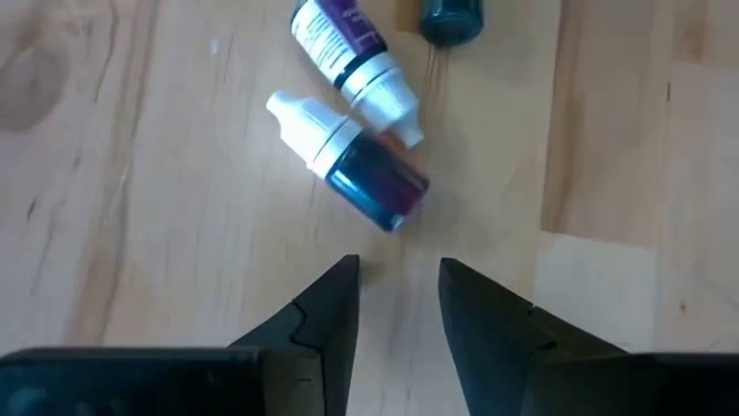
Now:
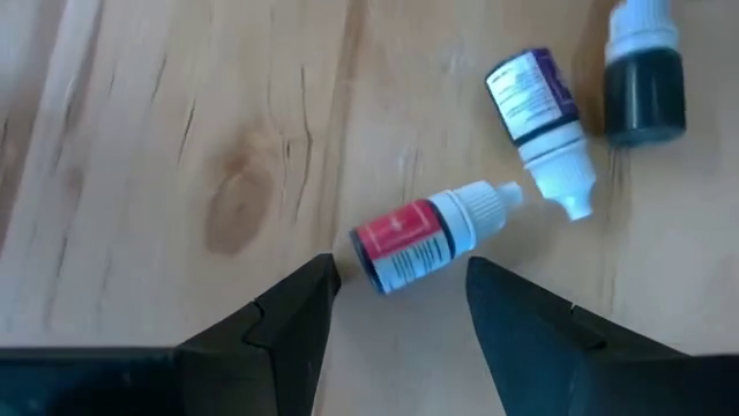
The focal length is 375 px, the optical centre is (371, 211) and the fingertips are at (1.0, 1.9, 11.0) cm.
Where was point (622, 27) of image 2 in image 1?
out of view
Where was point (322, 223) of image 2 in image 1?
[127, 102]
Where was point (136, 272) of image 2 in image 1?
out of view
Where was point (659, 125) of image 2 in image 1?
[463, 11]
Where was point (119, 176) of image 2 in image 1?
out of view
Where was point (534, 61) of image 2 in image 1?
out of view
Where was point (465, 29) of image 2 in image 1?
out of view
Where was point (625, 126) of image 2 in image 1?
[432, 10]
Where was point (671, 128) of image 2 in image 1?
[472, 21]
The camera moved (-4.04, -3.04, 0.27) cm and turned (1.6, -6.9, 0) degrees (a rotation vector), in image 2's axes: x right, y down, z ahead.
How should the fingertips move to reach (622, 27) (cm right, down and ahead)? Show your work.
Match in image 1: out of view, so can't triangulate
Depth ≈ 10.4 cm
Right of the camera ≈ 7.1 cm
Down from the camera ≈ -5.2 cm
Offset = (right, down, depth) - fingertips = (7.1, -5.2, 10.4) - (1.0, 1.9, 11.0) = (6.1, -7.1, -0.6) cm
Between the fingers? no
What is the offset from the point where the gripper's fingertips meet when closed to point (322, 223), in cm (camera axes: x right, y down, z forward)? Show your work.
Match in image 1: (127, 102)
Lens distortion: small
Without the rotation = (127, 102) rotated by (-1.6, 6.9, 0) degrees = (188, 120)
Disparity in x = 188 - 322 = -134 px
Pixels from centre = 188 - 371 = -183 px
Depth = (focal length * move right - pixels from centre * move ahead) / disparity = (375 * (-4.04) - (-183) * 0.27) / (-134) = (-1515 - (-49.41)) / (-134) = -1465.59 / (-134) = 10.9 cm
Right of the camera = (x - centre x) * depth / focal length = (322 - 371) * 10.9 / 375 = -1.4 cm
Down from the camera = (y - centre y) * depth / focal length = (223 - 211) * 10.9 / 375 = 0.3 cm
Offset = (right, down, depth) - fingertips = (-1.4, 0.3, 10.9) - (1.0, 1.9, 11.0) = (-2.4, -1.6, -0.1) cm
Between the fingers? maybe
